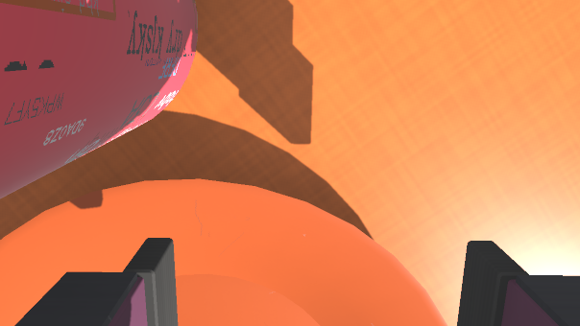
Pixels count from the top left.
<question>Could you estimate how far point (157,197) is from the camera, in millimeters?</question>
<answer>136 millimeters</answer>
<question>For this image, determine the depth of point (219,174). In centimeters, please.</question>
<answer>15.5 centimeters</answer>
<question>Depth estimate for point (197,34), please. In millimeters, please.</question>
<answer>137 millimeters</answer>
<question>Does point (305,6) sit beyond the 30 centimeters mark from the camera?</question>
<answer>no</answer>
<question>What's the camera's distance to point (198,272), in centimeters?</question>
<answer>16.0 centimeters</answer>
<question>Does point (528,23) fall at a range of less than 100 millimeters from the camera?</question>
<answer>no</answer>
